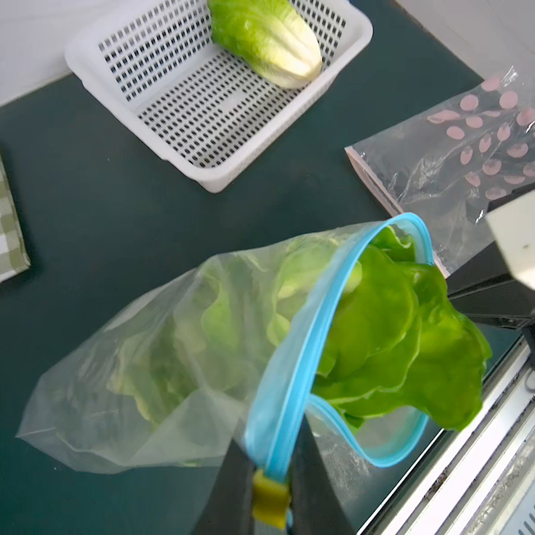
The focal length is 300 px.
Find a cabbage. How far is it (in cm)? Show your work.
Pixel: (262, 30)
Opposite edges: (217, 44), (318, 44)
Span in pixels = 318 - 217 = 101 px
Real span ~ 15.2 cm
Distance = focal length * real span / span in pixels = 300 * 15.2 / 101 = 45.1 cm
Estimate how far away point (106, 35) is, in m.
0.387
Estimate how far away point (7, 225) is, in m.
0.379
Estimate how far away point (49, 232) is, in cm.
39.9
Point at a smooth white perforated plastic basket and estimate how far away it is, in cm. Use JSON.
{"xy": [185, 93], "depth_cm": 48.2}
